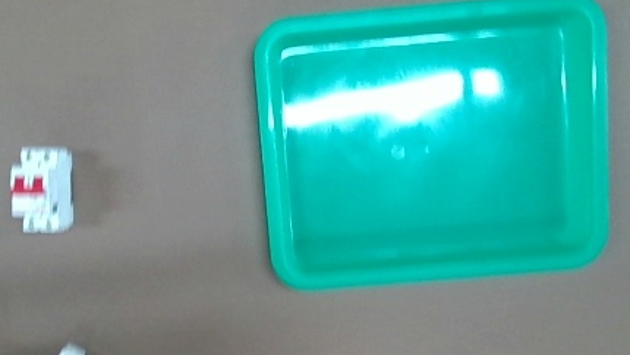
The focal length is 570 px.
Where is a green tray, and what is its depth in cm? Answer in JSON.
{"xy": [434, 135], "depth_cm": 57.4}
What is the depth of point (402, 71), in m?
0.567
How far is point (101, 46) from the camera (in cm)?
57.4
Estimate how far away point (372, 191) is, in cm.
58.4
